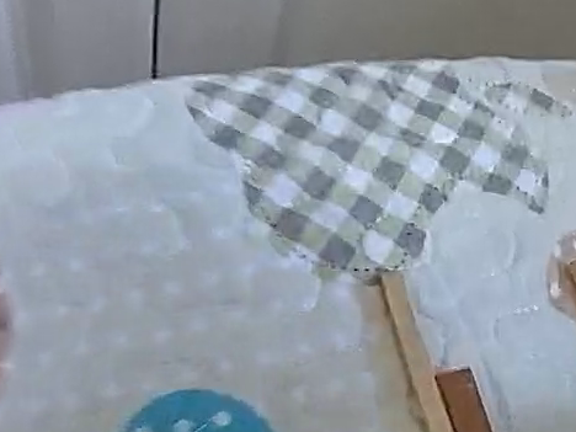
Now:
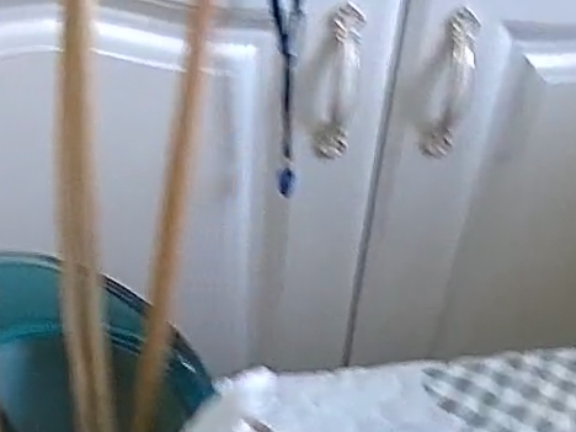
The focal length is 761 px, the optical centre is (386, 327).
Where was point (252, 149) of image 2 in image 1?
out of view
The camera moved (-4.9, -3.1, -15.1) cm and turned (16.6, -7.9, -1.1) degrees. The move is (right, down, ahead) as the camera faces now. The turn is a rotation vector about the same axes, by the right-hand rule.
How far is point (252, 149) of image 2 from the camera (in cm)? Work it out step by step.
Same point in image 1: out of view, so can't triangulate
Estimated depth ~ 47.6 cm
